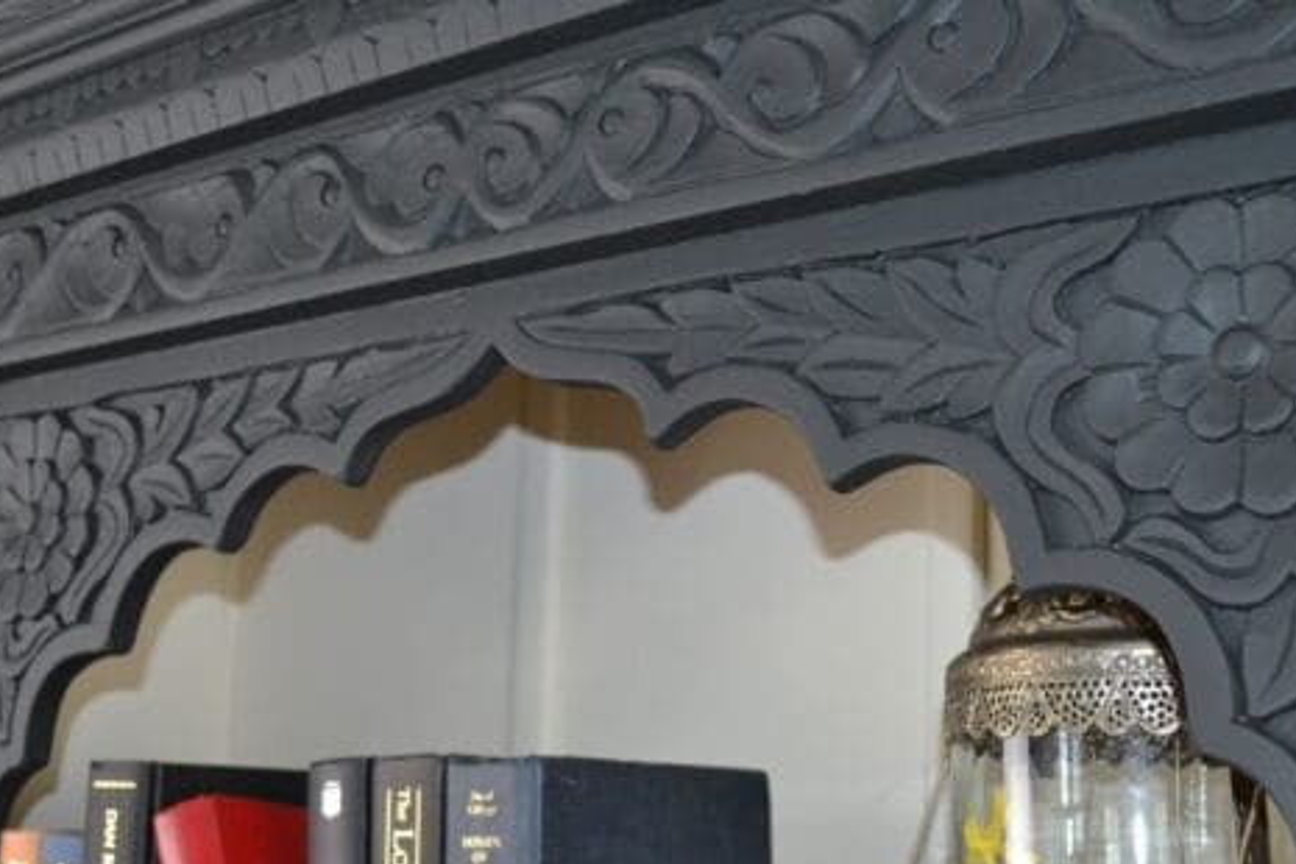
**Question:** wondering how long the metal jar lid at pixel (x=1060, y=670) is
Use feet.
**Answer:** Looks like 0.4ft.

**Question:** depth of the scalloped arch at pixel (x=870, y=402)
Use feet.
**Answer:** It's about 5.0ft away.

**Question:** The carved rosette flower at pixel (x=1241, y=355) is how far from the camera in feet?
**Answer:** About 4.7ft.

